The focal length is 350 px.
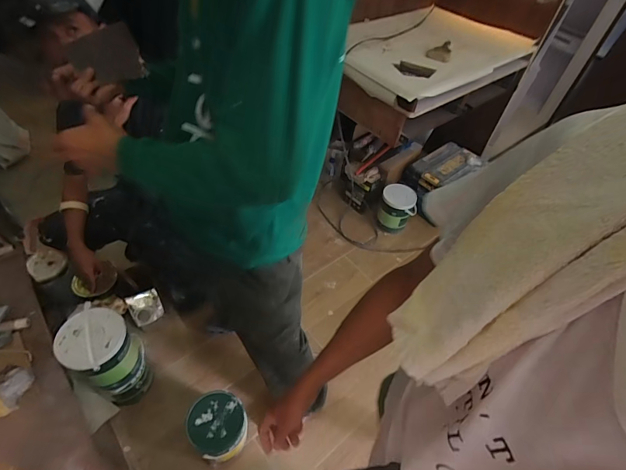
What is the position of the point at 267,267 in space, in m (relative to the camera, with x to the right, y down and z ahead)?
(-0.093, 0.066, 0.717)

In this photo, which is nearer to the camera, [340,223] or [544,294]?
[544,294]

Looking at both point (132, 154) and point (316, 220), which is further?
point (316, 220)

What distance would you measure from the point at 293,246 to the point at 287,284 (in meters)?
0.106

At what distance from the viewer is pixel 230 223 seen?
1.962 ft

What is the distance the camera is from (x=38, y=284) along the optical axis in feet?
4.358

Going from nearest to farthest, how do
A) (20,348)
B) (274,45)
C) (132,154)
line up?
(132,154), (274,45), (20,348)

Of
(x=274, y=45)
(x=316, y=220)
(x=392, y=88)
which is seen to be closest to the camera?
(x=274, y=45)

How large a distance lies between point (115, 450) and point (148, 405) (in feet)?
0.517

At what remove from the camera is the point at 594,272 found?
0.176 metres

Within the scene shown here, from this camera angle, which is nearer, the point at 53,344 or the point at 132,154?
the point at 132,154

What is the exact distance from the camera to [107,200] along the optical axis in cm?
137.6

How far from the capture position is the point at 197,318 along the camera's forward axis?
4.847 feet

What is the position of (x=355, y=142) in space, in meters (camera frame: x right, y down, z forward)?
(0.241, -0.523, 2.002)

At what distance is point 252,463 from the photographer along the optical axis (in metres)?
1.195

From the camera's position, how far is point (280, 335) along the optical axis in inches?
35.30

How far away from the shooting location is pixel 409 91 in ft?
4.340

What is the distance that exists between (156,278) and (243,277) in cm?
83.1

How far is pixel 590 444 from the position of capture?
7.12 inches

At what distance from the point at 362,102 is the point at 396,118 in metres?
0.154

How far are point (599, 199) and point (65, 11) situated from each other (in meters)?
1.252

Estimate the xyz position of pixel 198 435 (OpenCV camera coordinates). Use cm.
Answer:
(-33.7, 59.3, 103.9)

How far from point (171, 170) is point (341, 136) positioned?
1.578 metres
